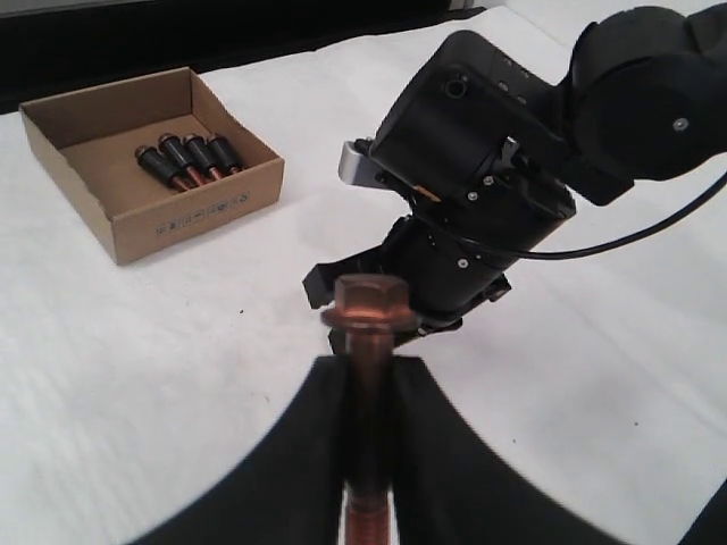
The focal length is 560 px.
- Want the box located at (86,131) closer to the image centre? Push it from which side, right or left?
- Left.
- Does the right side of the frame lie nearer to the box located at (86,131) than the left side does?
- No.
